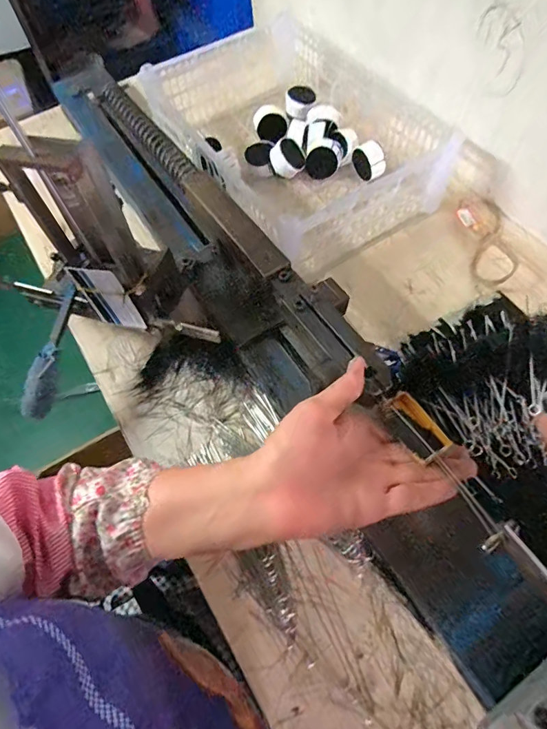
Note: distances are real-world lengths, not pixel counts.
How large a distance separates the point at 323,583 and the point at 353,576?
30 mm

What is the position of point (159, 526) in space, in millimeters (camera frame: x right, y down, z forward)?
(-81, 115, 300)

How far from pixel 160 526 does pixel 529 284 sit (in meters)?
0.518

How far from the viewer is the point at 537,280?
54.0cm

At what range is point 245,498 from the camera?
0.917 feet

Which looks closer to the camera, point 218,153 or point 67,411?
point 218,153

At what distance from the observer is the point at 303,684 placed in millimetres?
373

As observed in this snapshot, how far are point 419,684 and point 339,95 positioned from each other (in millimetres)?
759

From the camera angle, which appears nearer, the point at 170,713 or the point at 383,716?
the point at 170,713

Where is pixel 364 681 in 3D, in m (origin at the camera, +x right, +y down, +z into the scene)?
(0.079, 0.277, 0.371)

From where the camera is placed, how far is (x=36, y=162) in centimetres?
29.9

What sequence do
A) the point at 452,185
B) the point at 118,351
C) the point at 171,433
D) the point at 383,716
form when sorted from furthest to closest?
the point at 452,185, the point at 118,351, the point at 171,433, the point at 383,716

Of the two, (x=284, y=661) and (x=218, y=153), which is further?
(x=218, y=153)

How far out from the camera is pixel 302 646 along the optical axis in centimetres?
38.4

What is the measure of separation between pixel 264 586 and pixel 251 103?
0.744 meters

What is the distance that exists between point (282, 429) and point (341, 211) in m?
0.315

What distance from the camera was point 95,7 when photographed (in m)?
1.829

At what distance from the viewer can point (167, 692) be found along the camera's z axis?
0.842 ft

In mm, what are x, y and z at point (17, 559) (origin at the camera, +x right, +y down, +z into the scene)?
(-168, 128, 276)

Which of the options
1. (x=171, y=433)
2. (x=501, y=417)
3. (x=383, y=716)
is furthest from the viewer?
(x=171, y=433)

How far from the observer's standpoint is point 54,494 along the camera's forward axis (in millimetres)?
311

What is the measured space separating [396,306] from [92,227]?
0.365m

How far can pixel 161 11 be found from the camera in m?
1.910
